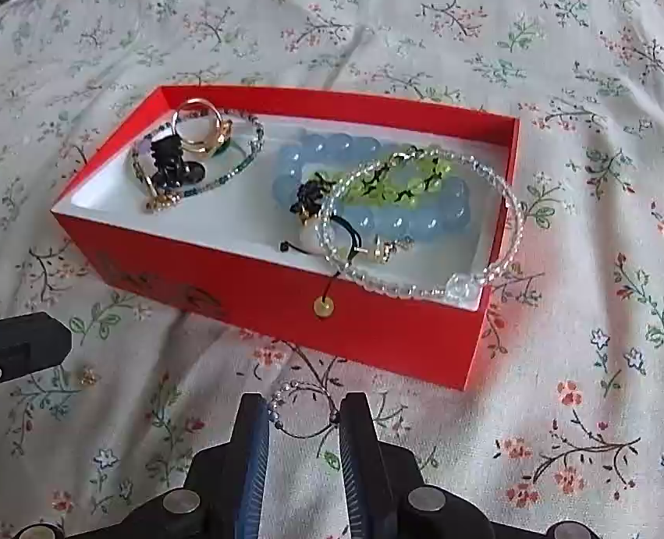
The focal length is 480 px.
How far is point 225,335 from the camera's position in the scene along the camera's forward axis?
0.646ft

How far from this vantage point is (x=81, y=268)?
0.236 metres

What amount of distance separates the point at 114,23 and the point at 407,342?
0.498m

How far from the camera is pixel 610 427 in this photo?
15.4 cm

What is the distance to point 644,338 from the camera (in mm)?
170

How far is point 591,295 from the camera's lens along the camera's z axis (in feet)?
0.617

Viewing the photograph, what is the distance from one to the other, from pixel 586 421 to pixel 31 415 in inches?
9.45

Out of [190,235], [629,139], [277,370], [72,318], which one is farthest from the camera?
[629,139]

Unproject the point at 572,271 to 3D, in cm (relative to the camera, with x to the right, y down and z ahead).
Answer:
(10.7, 0.0, 19.5)

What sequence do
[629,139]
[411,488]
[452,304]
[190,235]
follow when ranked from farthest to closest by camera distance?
[629,139]
[190,235]
[452,304]
[411,488]

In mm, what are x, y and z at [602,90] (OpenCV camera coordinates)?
(196, -130, 289)

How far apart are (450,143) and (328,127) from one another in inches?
2.10

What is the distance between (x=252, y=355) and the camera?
0.189 metres

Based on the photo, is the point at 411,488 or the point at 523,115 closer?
the point at 411,488

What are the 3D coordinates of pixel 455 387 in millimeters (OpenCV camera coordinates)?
(46, 43, 170)

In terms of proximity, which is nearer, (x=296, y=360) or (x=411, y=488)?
(x=411, y=488)

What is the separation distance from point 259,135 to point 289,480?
0.142 metres

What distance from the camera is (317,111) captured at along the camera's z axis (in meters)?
0.207

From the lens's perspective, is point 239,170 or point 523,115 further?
point 523,115

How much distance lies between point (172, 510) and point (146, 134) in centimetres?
20.0

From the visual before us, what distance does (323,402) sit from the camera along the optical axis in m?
0.174

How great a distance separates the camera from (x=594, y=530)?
13.2 centimetres

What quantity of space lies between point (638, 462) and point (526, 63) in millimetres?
289
